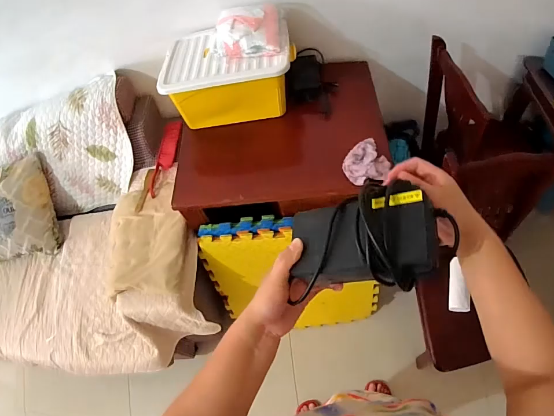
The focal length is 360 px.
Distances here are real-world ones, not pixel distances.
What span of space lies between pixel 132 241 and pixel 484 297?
1.080m

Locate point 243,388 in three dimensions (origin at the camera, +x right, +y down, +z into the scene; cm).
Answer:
(-4.6, 21.7, 39.2)

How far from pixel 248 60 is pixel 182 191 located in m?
0.423

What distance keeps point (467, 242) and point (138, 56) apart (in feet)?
4.272

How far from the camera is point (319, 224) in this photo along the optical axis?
398 millimetres

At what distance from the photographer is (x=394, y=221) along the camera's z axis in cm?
36.3

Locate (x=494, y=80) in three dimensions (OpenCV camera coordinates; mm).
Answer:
(929, -568, 1265)

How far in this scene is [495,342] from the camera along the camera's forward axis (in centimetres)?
35.8

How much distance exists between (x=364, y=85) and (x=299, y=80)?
217mm

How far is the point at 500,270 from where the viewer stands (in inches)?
14.13

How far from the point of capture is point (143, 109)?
1.206 m

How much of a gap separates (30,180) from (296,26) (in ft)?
4.043

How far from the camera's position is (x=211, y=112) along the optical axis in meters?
1.056

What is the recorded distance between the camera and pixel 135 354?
3.663 feet

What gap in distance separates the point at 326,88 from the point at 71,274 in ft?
4.081

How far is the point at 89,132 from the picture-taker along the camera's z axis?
1196 millimetres

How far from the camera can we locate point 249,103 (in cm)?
103.3

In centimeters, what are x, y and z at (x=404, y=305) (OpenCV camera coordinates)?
(56.2, 44.0, 147.9)
